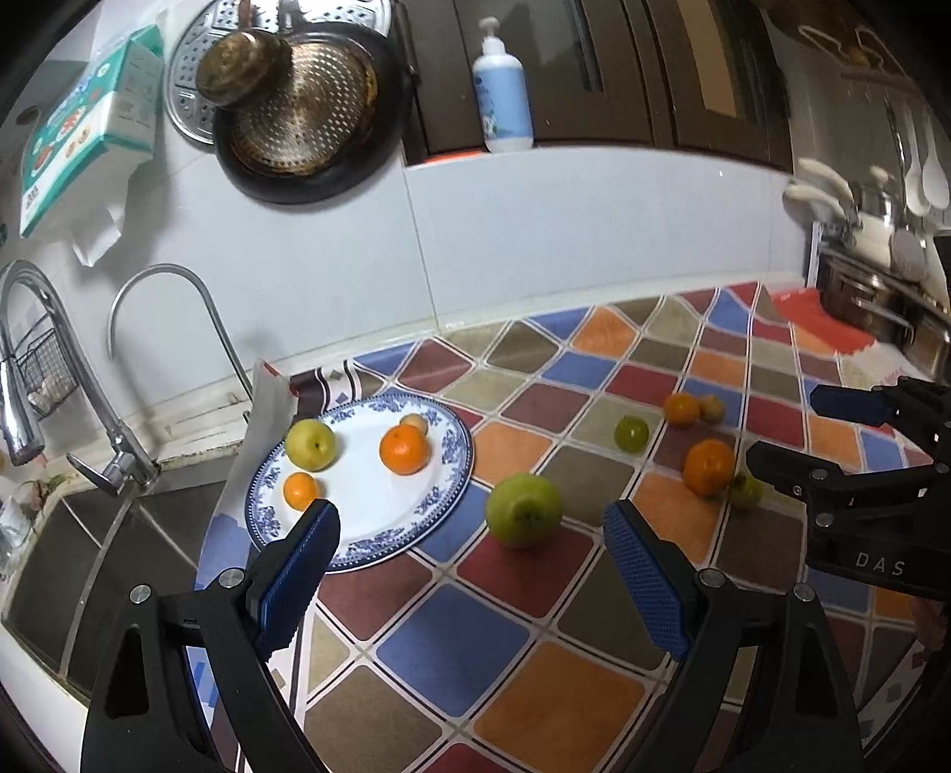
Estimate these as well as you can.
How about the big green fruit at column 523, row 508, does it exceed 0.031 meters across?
Yes.

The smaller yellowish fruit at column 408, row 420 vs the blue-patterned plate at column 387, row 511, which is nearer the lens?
The blue-patterned plate.

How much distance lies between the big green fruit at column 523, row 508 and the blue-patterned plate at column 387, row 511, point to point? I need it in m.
0.116 meters.

